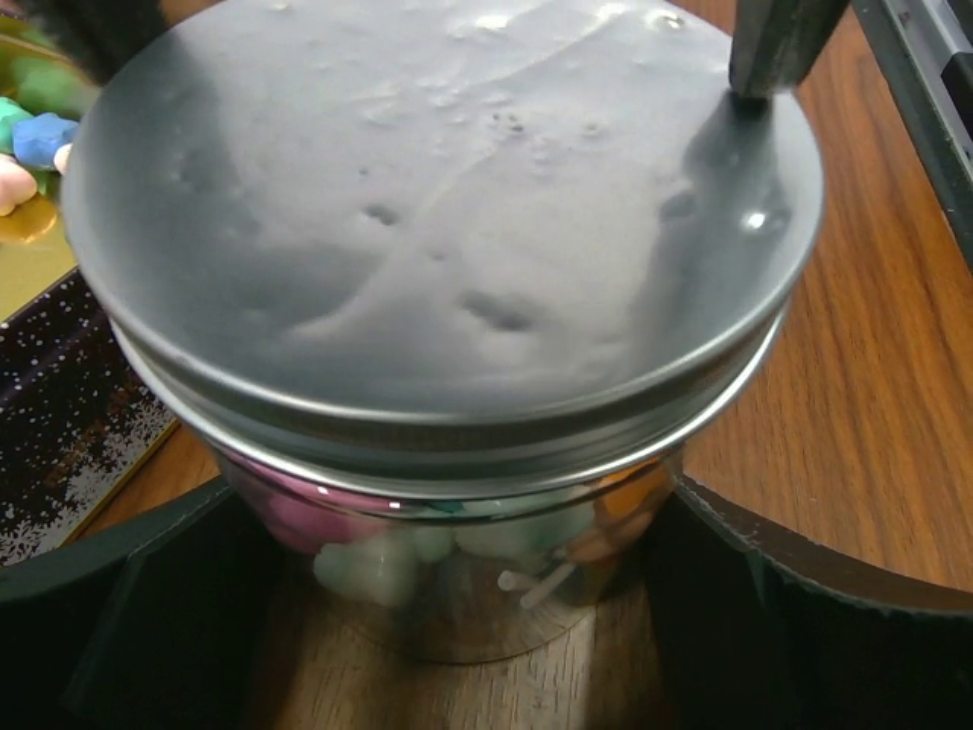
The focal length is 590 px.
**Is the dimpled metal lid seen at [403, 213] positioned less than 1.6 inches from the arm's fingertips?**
no

